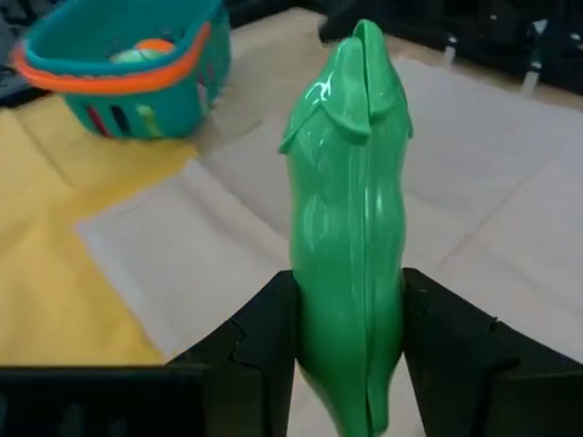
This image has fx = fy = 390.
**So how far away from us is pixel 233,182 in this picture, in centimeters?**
35.3 cm

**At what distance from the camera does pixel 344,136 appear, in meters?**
0.087 m

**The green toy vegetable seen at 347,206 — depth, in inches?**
3.4 in

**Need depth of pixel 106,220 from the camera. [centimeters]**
32.7 cm

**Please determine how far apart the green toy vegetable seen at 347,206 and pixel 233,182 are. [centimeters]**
27.5 cm

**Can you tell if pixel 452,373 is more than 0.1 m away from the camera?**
Nope

